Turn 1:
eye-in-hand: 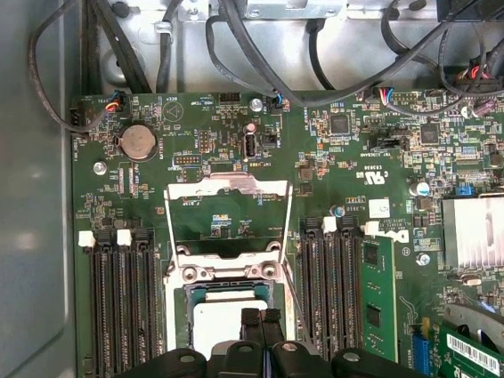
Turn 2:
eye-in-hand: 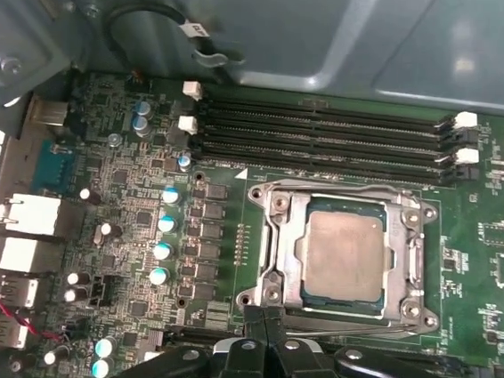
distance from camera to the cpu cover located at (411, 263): 18.2 centimetres
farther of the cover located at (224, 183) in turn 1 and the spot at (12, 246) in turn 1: the cover located at (224, 183) in turn 1
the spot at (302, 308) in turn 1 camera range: 21.3 centimetres
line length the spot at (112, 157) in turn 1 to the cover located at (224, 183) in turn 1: 6.8 centimetres
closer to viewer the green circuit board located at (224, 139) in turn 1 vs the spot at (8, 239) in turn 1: the spot at (8, 239) in turn 1
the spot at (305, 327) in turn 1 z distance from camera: 21.1 centimetres
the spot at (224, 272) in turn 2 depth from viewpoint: 18.2 centimetres
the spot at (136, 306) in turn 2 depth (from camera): 17.5 centimetres
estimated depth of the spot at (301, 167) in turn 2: 19.5 centimetres
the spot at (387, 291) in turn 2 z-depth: 17.7 centimetres
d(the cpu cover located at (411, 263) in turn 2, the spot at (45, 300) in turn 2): 18.5 centimetres
